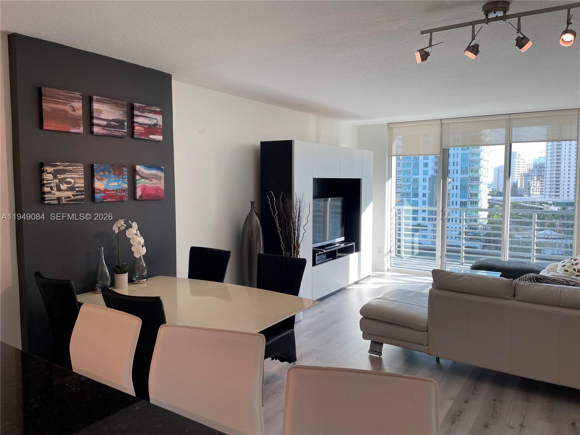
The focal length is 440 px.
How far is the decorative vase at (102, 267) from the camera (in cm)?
341.1
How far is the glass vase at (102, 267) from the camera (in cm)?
341.1
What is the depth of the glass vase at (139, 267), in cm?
370.5
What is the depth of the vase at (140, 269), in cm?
370.5
